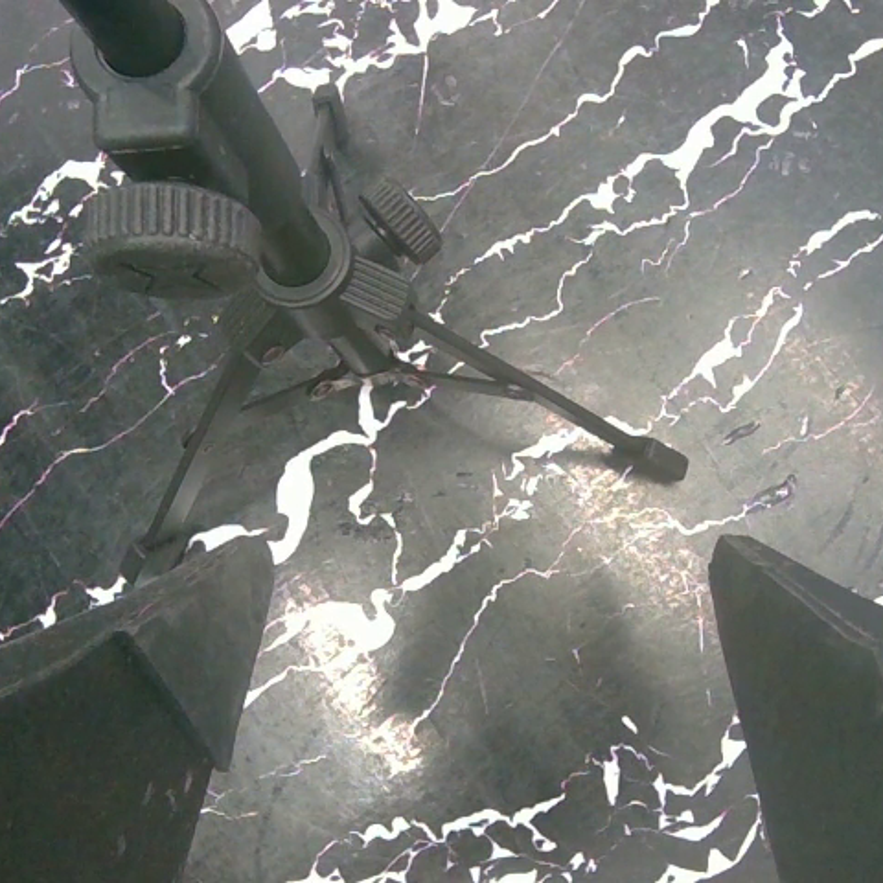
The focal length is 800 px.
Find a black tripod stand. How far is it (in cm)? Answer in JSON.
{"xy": [247, 230], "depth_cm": 10.3}
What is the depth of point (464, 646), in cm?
24.2
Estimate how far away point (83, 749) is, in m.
0.082
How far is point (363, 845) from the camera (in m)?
0.233
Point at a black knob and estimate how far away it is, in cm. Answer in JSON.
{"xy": [403, 225], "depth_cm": 17.3}
